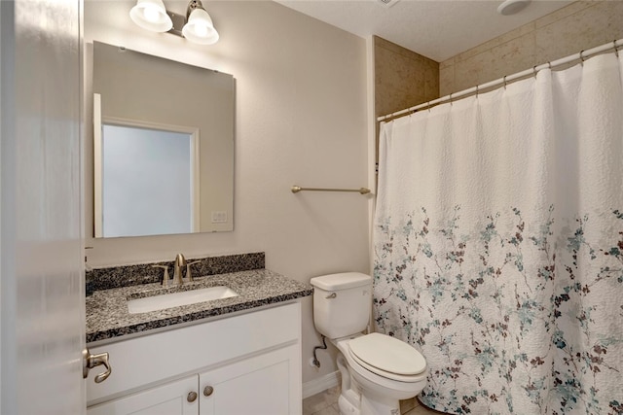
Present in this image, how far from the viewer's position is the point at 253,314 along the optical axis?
1201 millimetres

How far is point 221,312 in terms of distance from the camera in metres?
1.10

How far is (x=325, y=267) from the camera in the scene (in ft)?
6.63

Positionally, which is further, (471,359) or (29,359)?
(471,359)

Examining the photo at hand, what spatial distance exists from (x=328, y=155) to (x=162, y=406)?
157 centimetres

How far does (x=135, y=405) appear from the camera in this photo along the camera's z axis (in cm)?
98

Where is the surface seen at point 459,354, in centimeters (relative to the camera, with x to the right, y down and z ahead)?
(84, 83, 172)

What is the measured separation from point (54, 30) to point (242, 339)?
110 centimetres

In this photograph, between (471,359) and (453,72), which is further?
(453,72)

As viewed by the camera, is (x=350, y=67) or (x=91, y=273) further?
(x=350, y=67)

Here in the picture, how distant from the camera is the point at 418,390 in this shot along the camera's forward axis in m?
1.41

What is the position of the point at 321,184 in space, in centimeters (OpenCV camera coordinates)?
(7, -16, 201)

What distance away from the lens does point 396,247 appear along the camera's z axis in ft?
6.60

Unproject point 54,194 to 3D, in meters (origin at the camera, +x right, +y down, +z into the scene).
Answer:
(-0.29, -0.01, 0.34)

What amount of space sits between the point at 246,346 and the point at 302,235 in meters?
0.85

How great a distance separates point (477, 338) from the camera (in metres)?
1.66

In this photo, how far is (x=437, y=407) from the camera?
1.80m

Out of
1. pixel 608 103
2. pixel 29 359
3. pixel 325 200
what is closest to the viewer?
pixel 29 359

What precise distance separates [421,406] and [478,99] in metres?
1.85

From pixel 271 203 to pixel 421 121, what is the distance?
1.07 m

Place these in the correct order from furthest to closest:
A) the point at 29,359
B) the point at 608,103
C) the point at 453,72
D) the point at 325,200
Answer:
the point at 453,72 > the point at 325,200 > the point at 608,103 > the point at 29,359

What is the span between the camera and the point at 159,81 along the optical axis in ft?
4.83

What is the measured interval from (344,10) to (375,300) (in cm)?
194
